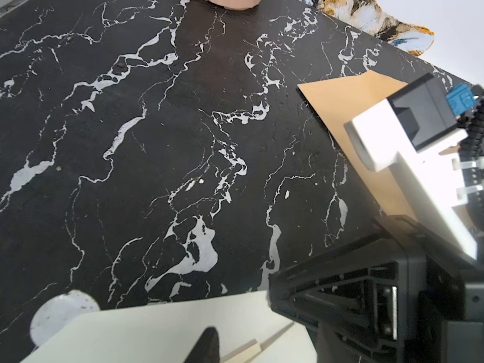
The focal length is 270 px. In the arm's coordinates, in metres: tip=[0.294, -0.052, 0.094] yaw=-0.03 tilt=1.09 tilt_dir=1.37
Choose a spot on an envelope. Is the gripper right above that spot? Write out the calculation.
Envelope: at (120, 354)
Going straight down, the gripper lands at: (226, 356)
Offset right in the picture ≈ -0.058 m
Offset up in the picture ≈ -0.001 m
Picture right, in the arm's axes = (cos(yaw), sin(yaw)) = (cos(-0.03), sin(-0.03)) = (1.000, -0.030)
Picture up, in the arm's axes = (-sin(yaw), cos(yaw)) = (0.030, 1.000)
Move = offset right × picture right + offset up × picture up = -0.058 × (1.000, -0.030) + (-0.001) × (0.030, 1.000) = (-0.058, 0.001) m
New position = tip + move = (0.294, -0.052) + (-0.058, 0.001) = (0.236, -0.051) m
Length of the move = √((-0.058)² + 0.001²) = 0.058 m
Lined up (within 0.02 m)? 0.058 ≥ 0.02, so no
